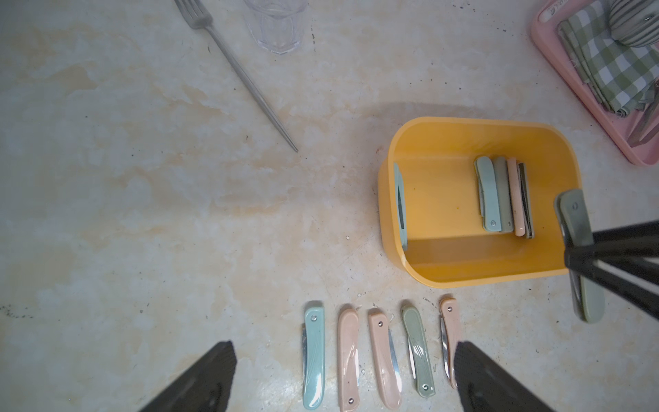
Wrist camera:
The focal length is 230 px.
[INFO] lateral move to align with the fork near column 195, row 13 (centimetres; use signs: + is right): -15.8
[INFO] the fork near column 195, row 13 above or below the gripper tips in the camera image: above
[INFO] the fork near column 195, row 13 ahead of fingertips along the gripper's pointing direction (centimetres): 26.9
